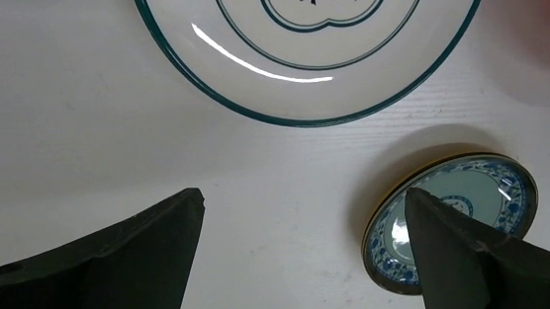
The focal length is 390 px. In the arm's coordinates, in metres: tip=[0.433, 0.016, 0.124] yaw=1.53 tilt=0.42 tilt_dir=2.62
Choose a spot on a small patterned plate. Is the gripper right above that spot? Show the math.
Small patterned plate: at (486, 187)
Going straight down, the gripper lands at: (274, 107)
Gap right in the image ≈ 0.167 m
Gap up in the image ≈ -0.090 m
Image right, in the arm's axes = (cos(yaw), sin(yaw)) = (cos(1.53), sin(1.53)) = (0.041, 0.999)
Image up, in the arm's axes = (-sin(yaw), cos(yaw)) = (-0.999, 0.041)
Move = gap right × image right + gap up × image up = 0.167 × (0.041, 0.999) + (-0.090) × (-0.999, 0.041) = (0.097, 0.163) m
Target = tip + move = (0.433, 0.016) + (0.097, 0.163) = (0.530, 0.179) m
Length of the move = √(0.097² + 0.163²) = 0.190 m
Lined up (within 0.02 m)? 0.190 ≥ 0.02, so no
